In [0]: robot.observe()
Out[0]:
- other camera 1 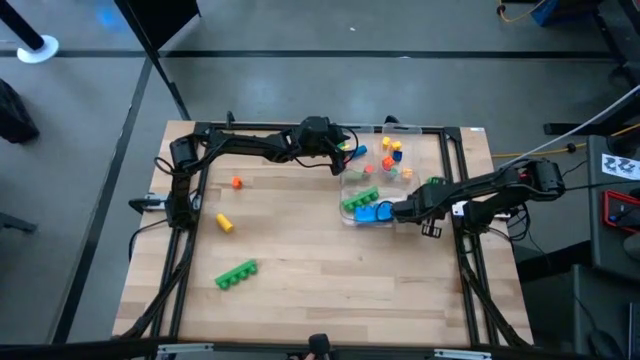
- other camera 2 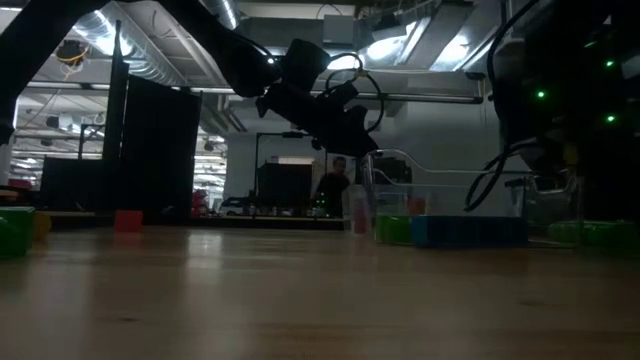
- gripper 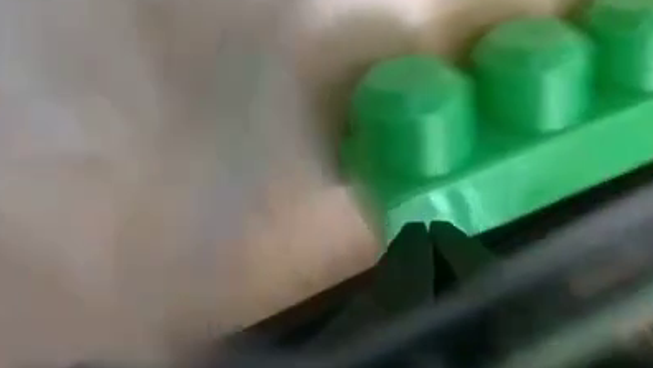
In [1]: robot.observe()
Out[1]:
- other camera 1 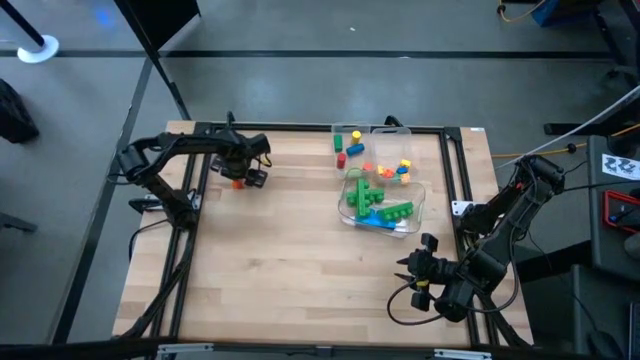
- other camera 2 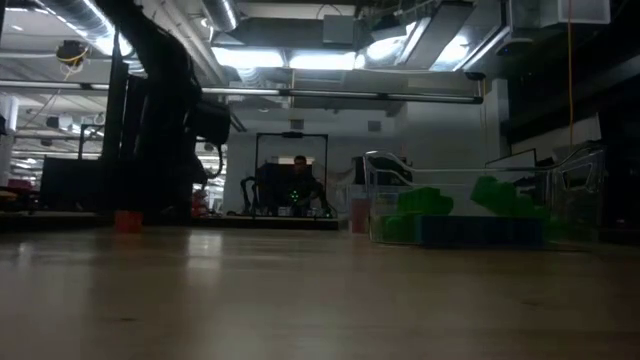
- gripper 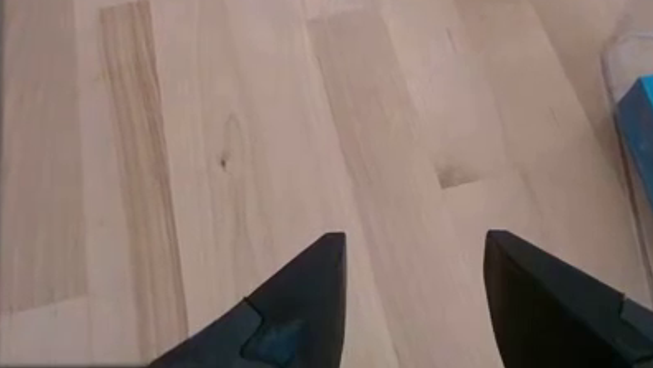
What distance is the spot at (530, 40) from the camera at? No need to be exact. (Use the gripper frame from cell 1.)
Around 12 in
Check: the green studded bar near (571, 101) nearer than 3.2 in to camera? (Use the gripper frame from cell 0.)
No
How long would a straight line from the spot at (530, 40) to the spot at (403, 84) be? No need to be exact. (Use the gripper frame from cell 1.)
Around 3 in
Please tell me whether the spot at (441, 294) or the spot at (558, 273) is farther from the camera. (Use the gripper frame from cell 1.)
The spot at (441, 294)
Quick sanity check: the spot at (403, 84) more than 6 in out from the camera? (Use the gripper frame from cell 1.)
Yes
